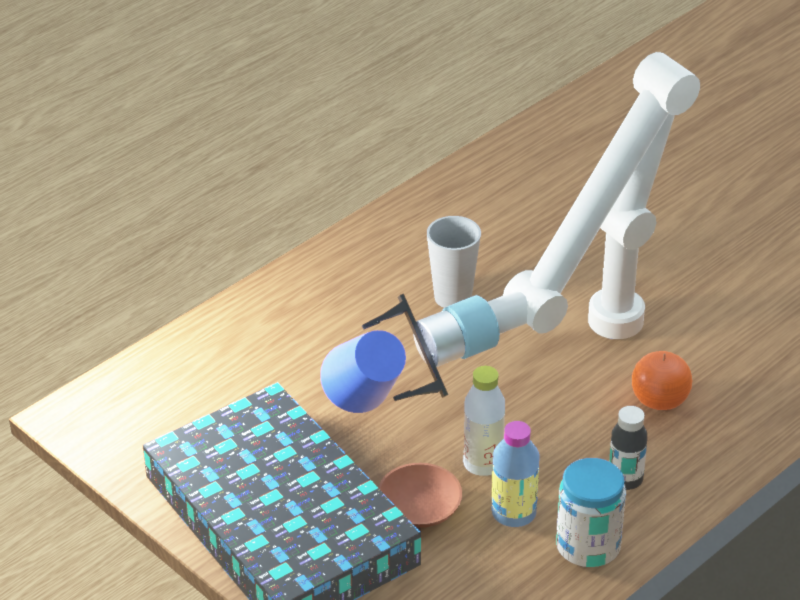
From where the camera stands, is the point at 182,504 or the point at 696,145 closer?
the point at 182,504

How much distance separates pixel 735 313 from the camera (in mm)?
2681

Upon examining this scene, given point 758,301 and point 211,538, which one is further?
point 758,301

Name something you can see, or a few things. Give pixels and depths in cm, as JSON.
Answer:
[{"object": "bottle", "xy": [629, 446], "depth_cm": 239.0}, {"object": "cup", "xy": [363, 371], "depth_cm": 235.1}]

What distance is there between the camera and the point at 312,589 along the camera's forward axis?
2.250 metres

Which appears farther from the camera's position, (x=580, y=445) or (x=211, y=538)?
(x=580, y=445)

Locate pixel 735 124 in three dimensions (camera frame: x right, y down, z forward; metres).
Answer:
(0.497, -0.260, 3.003)

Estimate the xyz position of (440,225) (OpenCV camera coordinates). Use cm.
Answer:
(5.3, -9.8, 266.3)

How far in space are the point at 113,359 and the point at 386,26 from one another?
6.655 feet

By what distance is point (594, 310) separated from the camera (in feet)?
8.649

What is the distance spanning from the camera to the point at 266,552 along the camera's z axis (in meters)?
2.291

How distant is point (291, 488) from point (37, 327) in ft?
4.889

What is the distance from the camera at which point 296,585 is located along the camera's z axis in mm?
2253

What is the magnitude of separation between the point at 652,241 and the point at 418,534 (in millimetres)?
681

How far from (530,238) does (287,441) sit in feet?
1.818

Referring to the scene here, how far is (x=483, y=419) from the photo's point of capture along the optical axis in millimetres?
2396

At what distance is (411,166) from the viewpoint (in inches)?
161.76

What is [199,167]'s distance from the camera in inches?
161.89
